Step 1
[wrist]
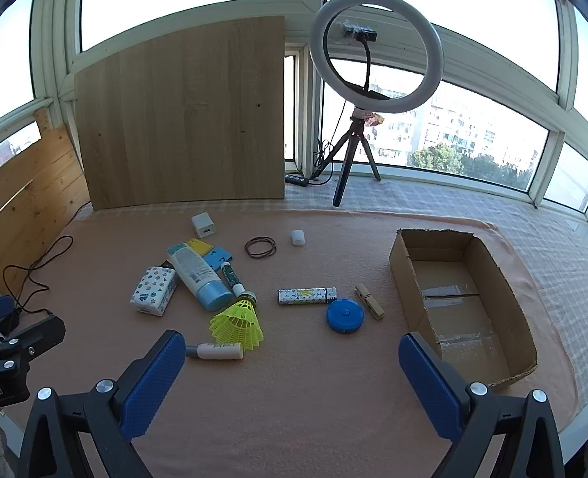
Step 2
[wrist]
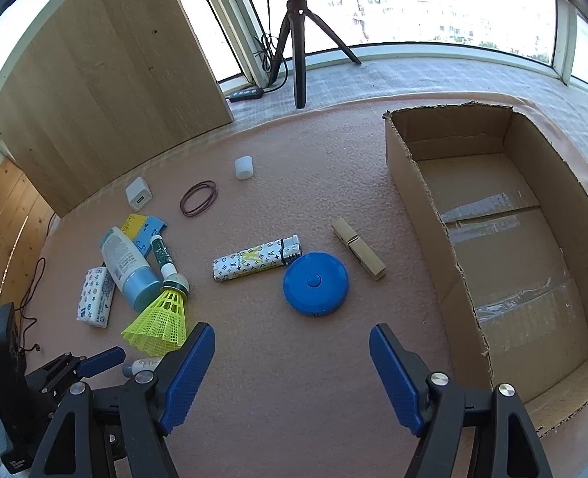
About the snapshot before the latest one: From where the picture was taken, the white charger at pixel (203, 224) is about 44.9 cm away.
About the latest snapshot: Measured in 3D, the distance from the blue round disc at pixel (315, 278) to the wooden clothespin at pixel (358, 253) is 3.8 cm.
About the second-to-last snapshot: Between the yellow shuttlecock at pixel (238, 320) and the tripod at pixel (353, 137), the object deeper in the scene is the tripod.
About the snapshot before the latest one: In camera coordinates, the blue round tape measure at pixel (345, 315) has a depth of 31.2 cm.
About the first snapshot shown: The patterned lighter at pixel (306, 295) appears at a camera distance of 34.3 cm.
